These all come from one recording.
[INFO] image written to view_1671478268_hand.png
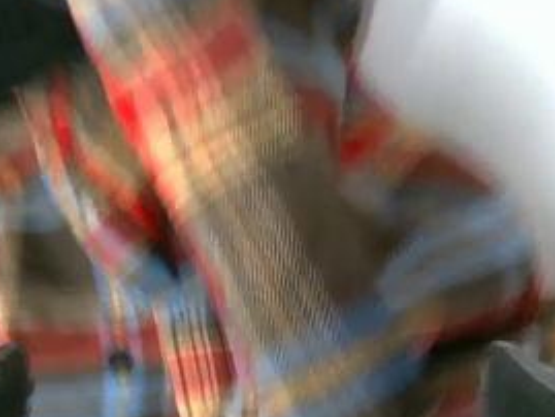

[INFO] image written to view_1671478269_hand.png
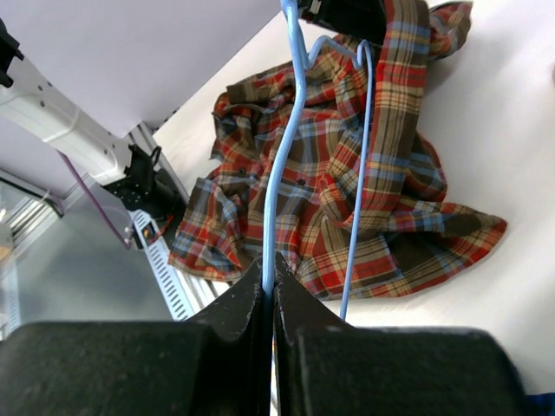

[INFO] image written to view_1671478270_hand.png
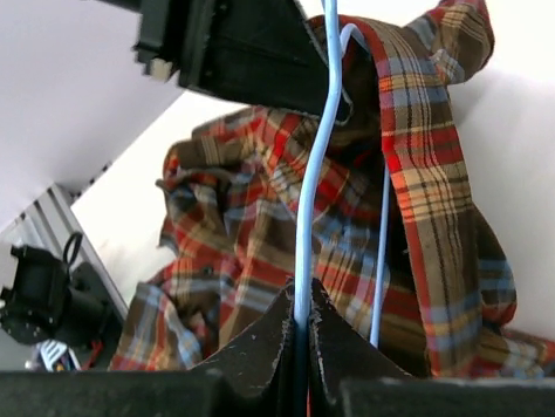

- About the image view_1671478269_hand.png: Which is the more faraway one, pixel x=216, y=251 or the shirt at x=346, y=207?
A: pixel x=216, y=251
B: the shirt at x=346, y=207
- A
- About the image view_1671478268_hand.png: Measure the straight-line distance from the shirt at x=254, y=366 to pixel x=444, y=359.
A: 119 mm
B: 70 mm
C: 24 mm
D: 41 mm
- B
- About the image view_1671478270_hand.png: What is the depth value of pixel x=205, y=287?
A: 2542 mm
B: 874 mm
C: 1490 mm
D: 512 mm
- D
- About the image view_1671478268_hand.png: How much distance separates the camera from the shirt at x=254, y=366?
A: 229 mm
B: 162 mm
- A
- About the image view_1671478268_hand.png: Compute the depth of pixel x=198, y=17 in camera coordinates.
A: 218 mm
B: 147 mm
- A
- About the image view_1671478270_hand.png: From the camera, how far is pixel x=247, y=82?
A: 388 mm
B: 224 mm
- B
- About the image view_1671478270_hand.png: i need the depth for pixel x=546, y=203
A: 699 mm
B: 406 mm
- B
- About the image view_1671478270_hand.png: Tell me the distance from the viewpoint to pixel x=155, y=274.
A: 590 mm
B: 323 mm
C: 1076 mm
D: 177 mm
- A
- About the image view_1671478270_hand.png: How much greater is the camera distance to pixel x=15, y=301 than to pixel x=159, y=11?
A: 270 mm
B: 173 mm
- A
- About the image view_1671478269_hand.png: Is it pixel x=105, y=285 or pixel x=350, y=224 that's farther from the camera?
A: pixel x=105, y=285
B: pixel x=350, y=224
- A
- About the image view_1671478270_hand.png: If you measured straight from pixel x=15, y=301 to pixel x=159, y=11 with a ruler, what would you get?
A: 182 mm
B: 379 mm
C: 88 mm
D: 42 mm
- B
